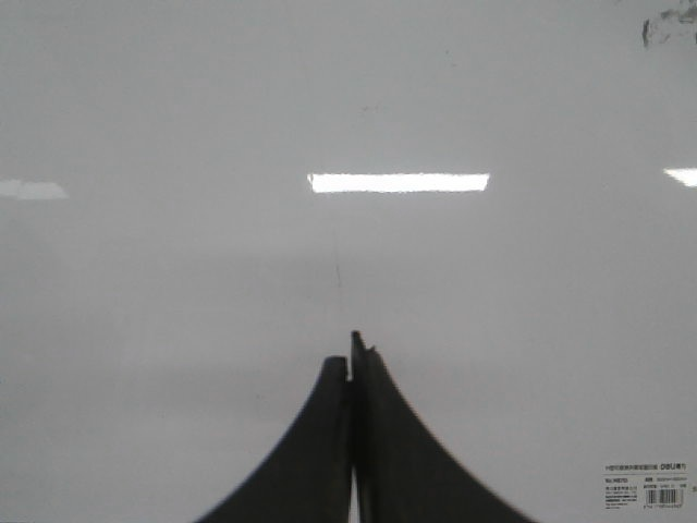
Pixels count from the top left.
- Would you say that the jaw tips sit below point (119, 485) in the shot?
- no
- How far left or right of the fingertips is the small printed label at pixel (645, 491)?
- right 16.8cm
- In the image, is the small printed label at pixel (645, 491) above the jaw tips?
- no
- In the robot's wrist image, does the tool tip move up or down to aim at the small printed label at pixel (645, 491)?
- down
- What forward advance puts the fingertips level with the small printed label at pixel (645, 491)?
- approximately 14.5cm
